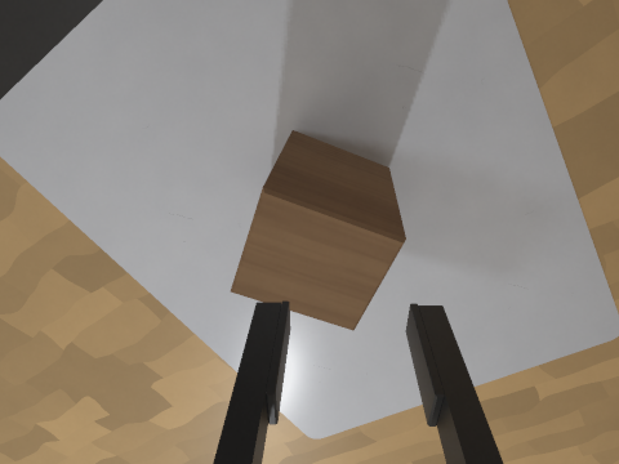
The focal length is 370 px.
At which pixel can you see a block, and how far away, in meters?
(321,232), 0.157 meters

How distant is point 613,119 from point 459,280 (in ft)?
0.444

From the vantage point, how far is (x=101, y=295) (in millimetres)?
311

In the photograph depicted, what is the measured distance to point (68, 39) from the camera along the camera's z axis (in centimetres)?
21.5

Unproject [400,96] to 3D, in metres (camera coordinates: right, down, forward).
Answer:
(0.052, -0.077, 0.209)

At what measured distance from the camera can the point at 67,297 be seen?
315 millimetres

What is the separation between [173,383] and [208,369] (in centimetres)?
4.2

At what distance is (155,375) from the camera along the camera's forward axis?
0.356 m

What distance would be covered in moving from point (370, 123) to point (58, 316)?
0.299 meters

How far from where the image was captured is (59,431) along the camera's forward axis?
1.367 ft

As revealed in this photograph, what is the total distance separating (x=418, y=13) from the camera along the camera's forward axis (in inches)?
7.41

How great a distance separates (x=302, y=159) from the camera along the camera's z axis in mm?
191

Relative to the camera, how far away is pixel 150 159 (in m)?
0.246

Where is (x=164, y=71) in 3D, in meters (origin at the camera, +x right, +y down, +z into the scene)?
(-0.081, -0.091, 0.217)

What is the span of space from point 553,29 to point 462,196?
0.328ft

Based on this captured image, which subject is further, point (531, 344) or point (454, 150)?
point (531, 344)
